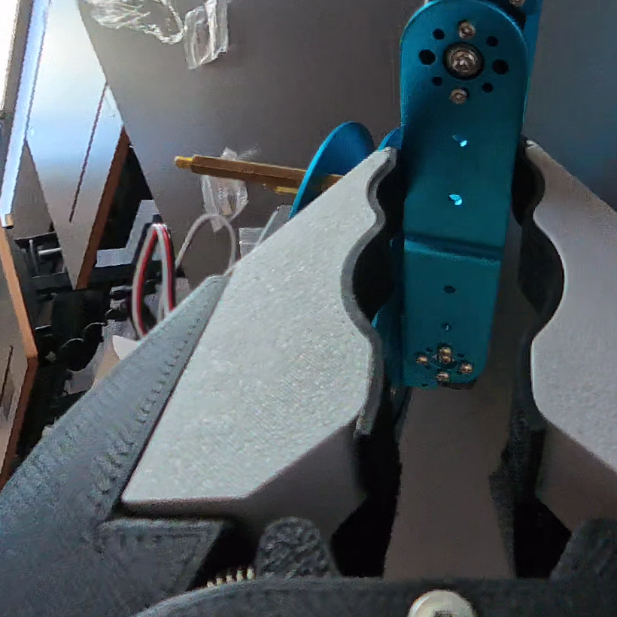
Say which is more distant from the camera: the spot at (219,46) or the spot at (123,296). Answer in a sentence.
Between the spot at (123,296) and the spot at (219,46), the one that lies farther from the camera is the spot at (123,296).
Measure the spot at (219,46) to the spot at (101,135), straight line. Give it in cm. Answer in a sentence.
A string stretched from the spot at (219,46) to the spot at (101,135) would measure 157.4 cm.
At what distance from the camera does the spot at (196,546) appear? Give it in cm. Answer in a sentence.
The spot at (196,546) lies at roughly 6.9 cm from the camera.
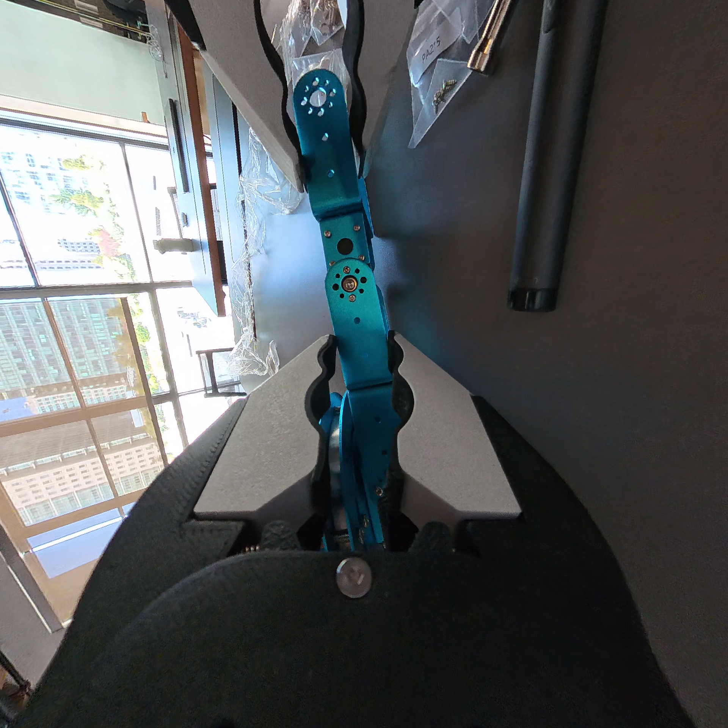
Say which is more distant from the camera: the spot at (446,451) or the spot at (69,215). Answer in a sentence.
Between the spot at (69,215) and the spot at (446,451), the one that lies farther from the camera is the spot at (69,215).
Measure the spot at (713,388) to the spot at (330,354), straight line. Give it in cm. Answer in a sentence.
A string stretched from the spot at (713,388) to the spot at (330,354) would measure 11.8 cm.
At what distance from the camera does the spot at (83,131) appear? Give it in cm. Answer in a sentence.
The spot at (83,131) lies at roughly 231.5 cm from the camera.
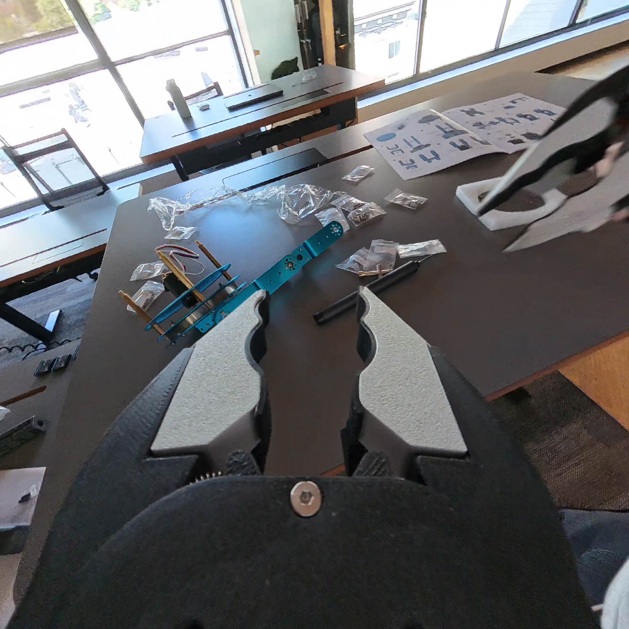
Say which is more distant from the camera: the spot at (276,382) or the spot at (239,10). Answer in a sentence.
Between the spot at (239,10) and the spot at (276,382), the one that lies farther from the camera is the spot at (239,10).
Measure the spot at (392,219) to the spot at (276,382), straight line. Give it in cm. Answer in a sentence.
A string stretched from the spot at (392,219) to the spot at (276,382) would measure 32.9 cm.
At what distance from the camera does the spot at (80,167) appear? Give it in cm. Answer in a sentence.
The spot at (80,167) lies at roughly 201.0 cm from the camera.
